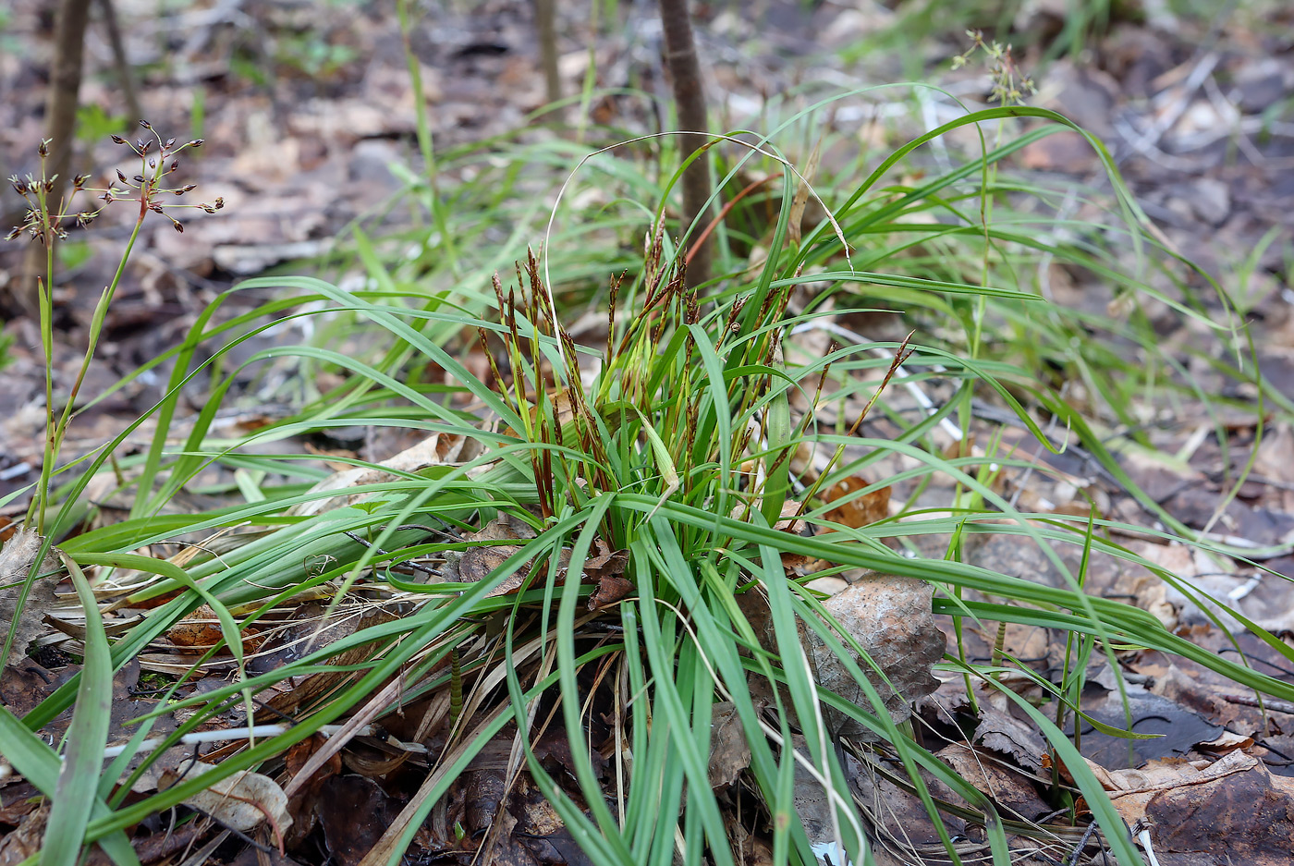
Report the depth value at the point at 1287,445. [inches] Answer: 20.8 in.
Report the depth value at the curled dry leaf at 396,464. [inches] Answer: 14.8 in.
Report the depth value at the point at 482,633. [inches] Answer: 12.0 in.
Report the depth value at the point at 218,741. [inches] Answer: 11.2 in.
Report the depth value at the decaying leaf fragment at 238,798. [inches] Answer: 10.1 in.
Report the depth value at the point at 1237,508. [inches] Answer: 19.0 in.
